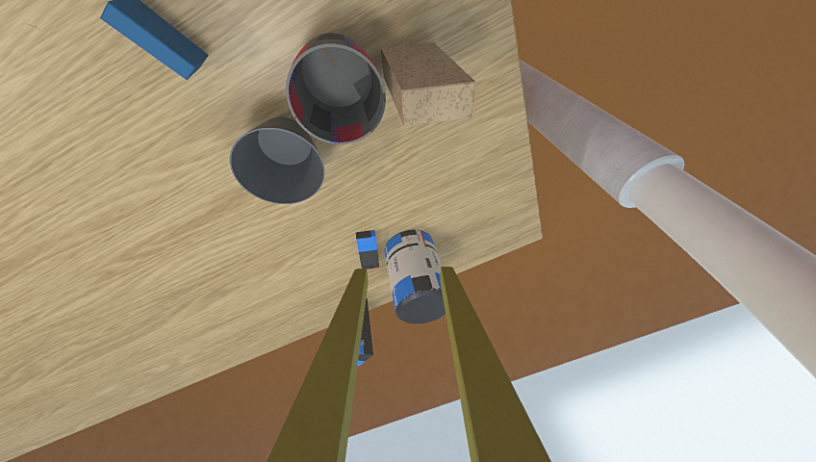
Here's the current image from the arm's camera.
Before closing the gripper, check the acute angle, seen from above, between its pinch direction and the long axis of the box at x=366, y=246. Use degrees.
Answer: 90
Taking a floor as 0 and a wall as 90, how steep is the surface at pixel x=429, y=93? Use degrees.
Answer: 1
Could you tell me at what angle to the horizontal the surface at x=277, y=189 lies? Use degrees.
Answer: 76
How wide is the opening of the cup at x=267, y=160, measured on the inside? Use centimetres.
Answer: 7.4
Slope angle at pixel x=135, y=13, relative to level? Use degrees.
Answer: 90
